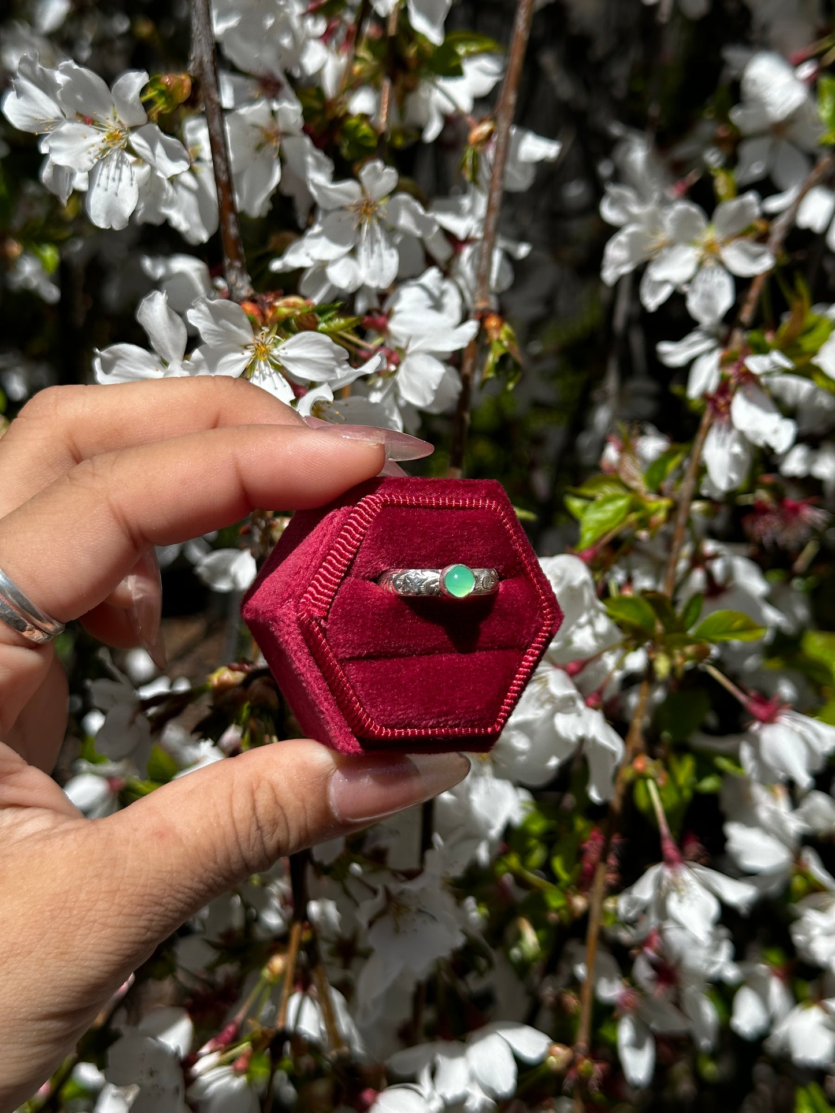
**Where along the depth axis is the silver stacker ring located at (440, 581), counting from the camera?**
8.2 inches

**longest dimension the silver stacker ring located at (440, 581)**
0.8 inches

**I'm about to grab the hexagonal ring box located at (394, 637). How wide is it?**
2.0 inches

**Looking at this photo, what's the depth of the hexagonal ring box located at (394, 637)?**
8.4 inches

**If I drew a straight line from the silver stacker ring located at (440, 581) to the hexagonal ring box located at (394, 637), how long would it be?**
0.5 inches

